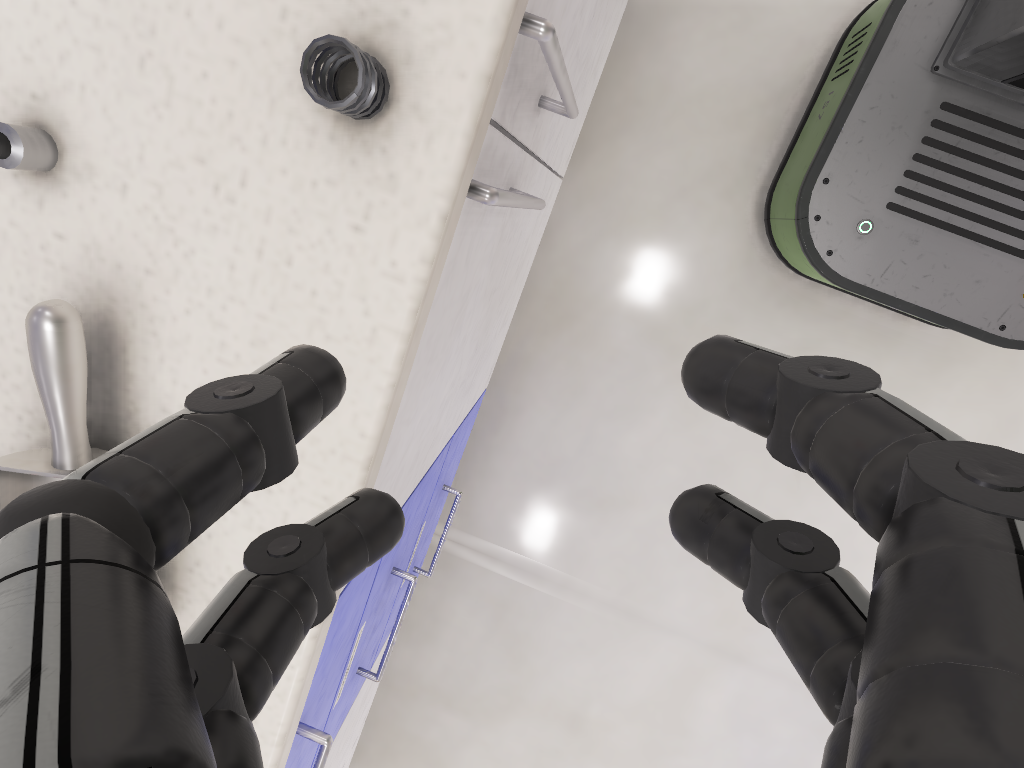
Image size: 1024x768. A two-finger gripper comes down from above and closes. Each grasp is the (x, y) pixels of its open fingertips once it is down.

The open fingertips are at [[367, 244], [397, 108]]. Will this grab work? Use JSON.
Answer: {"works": false, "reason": "finger_hits_object"}

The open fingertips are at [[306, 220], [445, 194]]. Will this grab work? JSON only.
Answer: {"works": false, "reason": "misses"}

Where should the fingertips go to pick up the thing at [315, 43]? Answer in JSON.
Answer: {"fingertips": [[335, 140], [376, 25]]}

